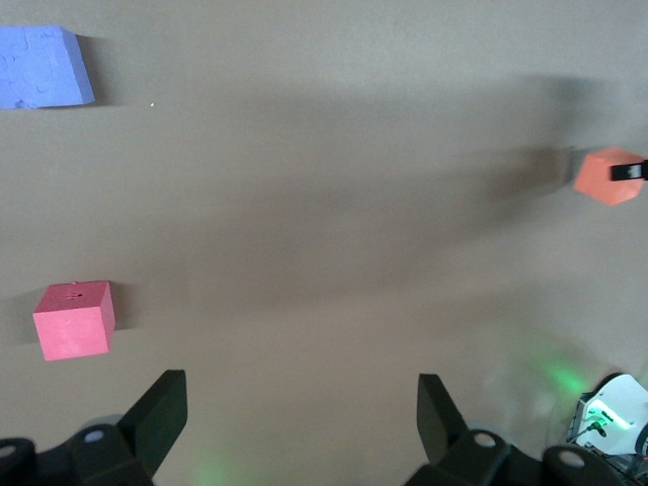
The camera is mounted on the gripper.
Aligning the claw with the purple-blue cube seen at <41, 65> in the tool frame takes 22.3 centimeters to the left and 19.6 centimeters up.
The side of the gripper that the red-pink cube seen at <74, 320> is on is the left.
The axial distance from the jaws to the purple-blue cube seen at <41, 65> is 17.0 centimeters.
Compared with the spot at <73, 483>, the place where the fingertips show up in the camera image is higher.
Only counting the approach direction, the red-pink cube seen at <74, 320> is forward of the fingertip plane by 23.6 centimeters.
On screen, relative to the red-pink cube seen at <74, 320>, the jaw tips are lower.
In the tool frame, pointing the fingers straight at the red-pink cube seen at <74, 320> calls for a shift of 25.2 centimeters to the left and 3.4 centimeters down.
